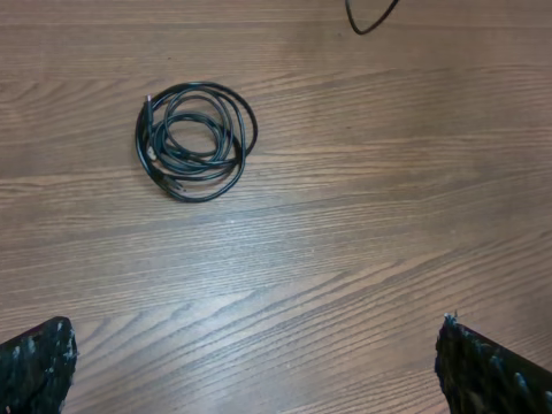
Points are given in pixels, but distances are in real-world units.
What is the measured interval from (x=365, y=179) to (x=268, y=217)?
0.467 feet

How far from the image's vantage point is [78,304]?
1.150 ft

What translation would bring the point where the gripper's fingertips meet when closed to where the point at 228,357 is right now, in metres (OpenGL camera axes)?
(-0.043, -0.115, -0.273)

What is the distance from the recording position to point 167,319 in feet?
1.201

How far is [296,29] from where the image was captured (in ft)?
1.831

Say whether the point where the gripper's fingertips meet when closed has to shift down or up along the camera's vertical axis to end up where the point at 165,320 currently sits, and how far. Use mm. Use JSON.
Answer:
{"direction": "down", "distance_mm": 78}

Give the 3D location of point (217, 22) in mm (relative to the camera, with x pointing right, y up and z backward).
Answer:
(-83, 262, -526)

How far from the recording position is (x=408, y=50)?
0.601 m

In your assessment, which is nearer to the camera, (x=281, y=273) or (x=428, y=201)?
(x=281, y=273)

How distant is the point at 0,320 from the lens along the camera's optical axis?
0.329 m

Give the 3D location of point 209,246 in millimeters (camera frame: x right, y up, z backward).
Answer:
(-72, -43, -404)

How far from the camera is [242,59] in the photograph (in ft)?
1.677

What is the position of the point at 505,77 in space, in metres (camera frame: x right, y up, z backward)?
(0.382, 0.216, -0.634)

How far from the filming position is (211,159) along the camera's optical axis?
436 millimetres

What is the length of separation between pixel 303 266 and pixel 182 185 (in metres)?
0.164

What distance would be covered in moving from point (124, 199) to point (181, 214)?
0.062 meters

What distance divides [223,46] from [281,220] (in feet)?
0.853

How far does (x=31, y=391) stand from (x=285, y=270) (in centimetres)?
34.5

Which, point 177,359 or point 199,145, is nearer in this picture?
point 177,359

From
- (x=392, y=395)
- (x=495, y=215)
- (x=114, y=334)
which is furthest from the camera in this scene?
(x=495, y=215)

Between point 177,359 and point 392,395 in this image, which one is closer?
point 177,359

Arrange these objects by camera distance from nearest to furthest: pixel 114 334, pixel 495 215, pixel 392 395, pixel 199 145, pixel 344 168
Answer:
pixel 114 334 < pixel 392 395 < pixel 199 145 < pixel 344 168 < pixel 495 215

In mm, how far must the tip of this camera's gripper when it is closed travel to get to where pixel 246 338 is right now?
302

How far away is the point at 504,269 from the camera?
488 mm

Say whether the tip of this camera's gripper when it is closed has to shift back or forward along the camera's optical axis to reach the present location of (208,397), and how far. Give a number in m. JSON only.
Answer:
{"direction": "forward", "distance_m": 0.255}

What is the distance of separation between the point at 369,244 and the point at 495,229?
0.190 metres

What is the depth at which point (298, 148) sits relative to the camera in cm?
47.9
